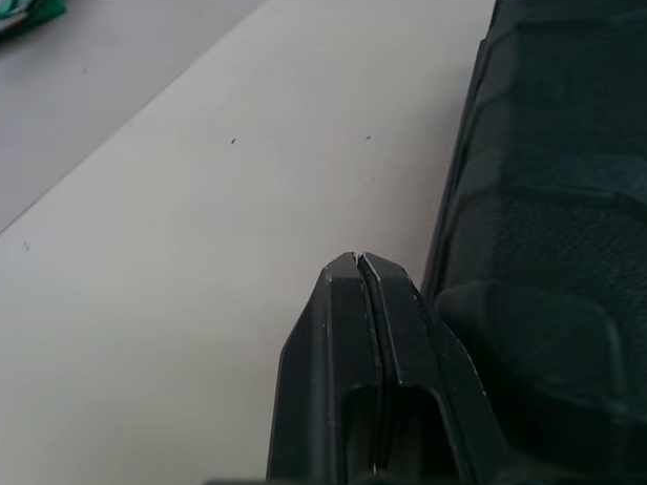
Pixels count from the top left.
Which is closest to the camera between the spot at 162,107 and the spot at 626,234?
the spot at 626,234
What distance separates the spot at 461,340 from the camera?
7.7 centimeters
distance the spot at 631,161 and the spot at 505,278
4.8 centimeters
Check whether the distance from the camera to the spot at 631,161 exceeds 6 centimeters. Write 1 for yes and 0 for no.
1
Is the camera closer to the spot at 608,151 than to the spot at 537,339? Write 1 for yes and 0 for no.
0
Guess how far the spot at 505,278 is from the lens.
8.0 centimeters
